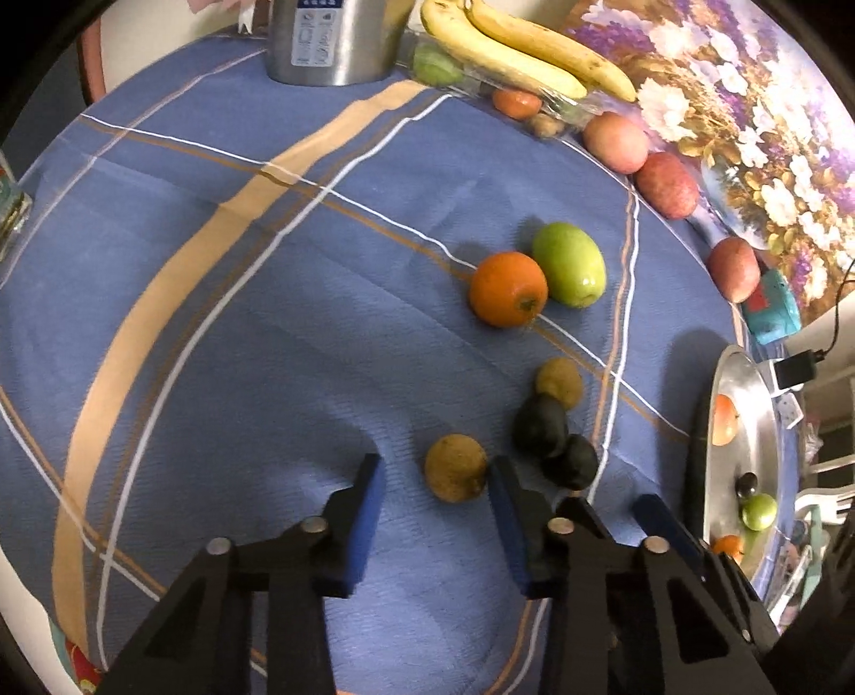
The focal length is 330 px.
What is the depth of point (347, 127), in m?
0.17
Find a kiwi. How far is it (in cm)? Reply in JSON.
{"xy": [456, 468], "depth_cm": 11.4}
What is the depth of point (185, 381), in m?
0.11
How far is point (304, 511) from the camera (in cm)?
11.1
